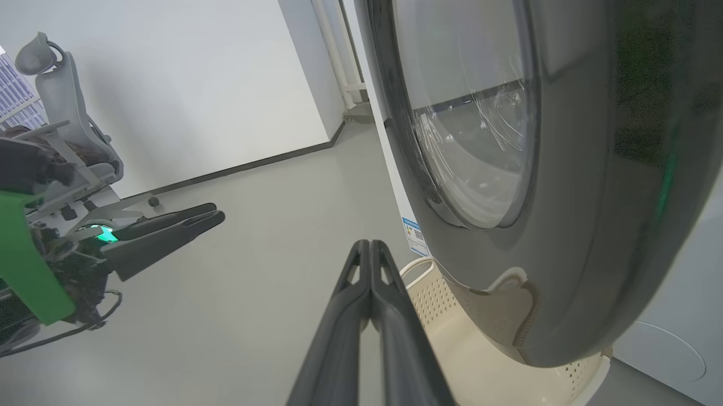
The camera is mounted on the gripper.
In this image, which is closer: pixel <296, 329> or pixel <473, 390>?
Pixel <473, 390>.
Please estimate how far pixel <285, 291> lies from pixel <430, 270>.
15.6 inches.
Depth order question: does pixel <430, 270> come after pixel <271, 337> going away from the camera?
No.
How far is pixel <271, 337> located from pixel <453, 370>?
15.2 inches.
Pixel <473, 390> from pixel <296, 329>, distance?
14.5 inches.
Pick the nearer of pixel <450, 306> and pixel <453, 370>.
Pixel <453, 370>.
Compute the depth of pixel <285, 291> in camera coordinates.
28.4 inches.
